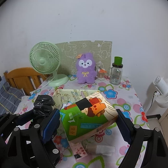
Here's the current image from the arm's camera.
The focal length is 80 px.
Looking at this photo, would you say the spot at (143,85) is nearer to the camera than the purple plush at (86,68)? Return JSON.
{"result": false}
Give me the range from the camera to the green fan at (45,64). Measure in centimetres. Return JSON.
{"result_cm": 42.3}
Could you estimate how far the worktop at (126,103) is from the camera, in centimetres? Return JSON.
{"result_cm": 36.9}
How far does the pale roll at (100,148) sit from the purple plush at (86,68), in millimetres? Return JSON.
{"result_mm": 456}
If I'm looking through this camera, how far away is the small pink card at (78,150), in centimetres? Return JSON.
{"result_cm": 19.6}
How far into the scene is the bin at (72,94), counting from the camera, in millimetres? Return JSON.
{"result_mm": 346}
